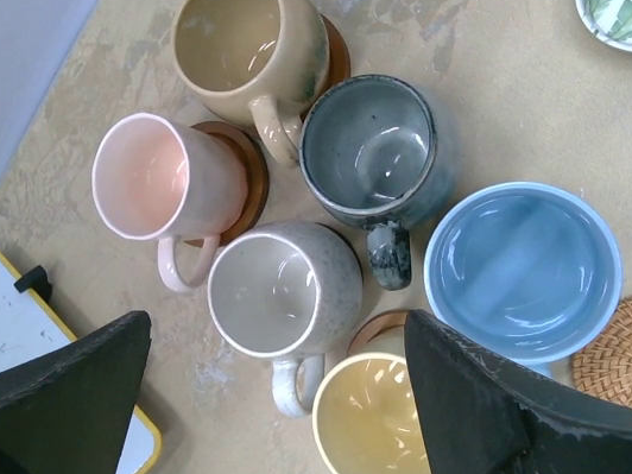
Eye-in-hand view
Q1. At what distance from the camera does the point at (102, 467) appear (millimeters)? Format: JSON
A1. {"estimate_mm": 109}

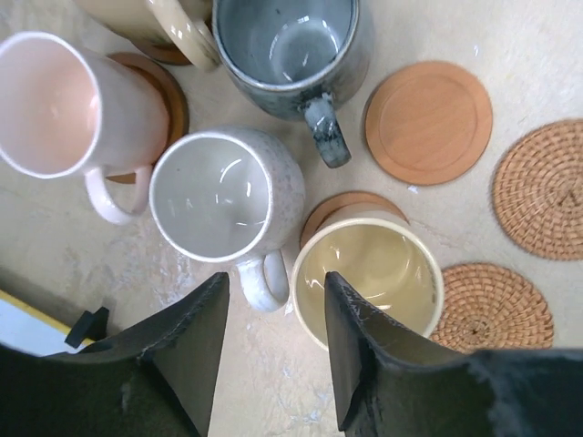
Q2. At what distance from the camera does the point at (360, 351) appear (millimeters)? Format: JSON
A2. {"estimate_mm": 74}

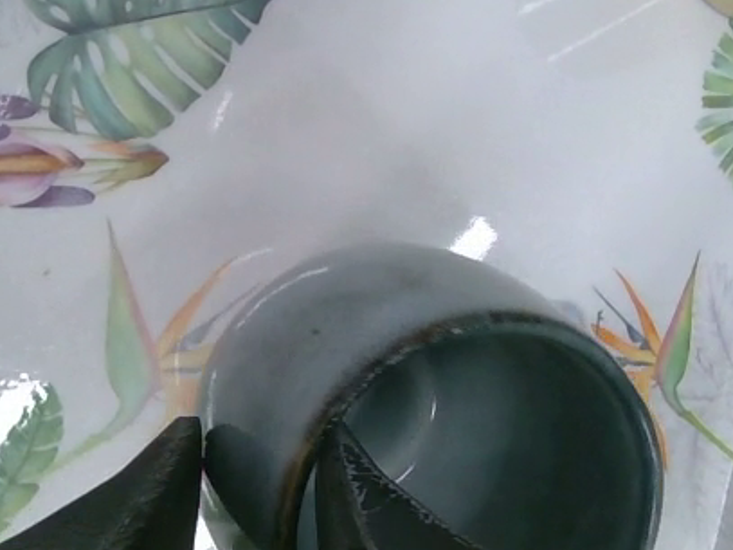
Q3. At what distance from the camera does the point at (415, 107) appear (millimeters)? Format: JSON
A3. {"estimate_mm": 213}

